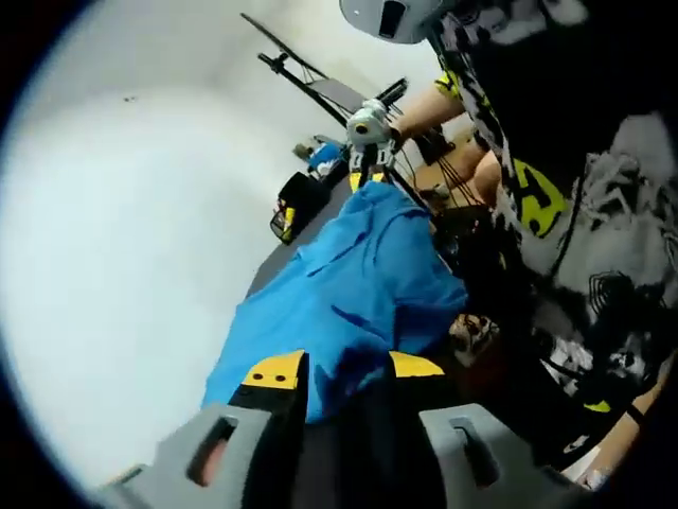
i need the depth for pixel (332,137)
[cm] 217.2 cm
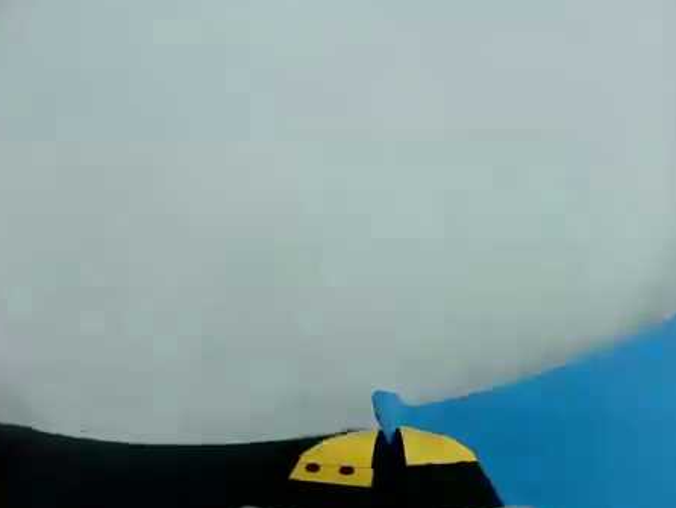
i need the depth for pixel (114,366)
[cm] 13.2 cm
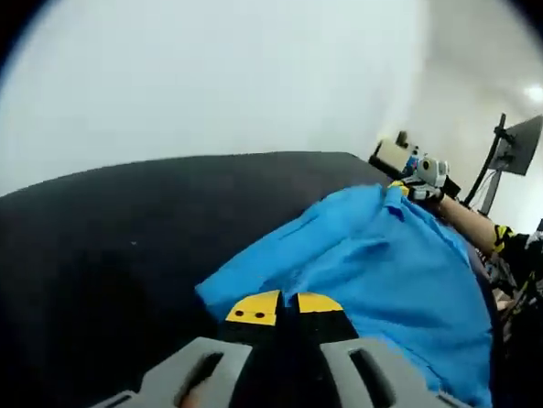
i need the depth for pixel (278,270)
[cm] 13.2 cm
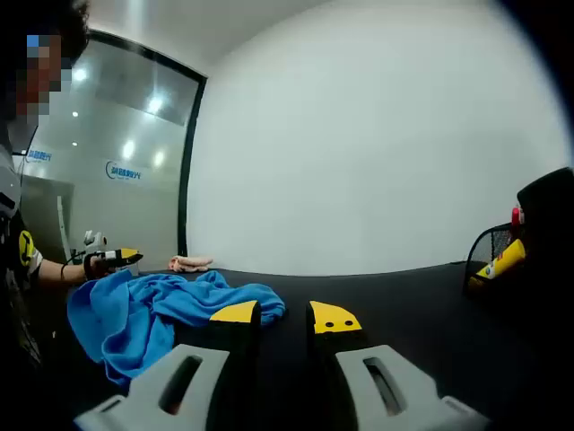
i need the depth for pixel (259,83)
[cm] 86.6 cm
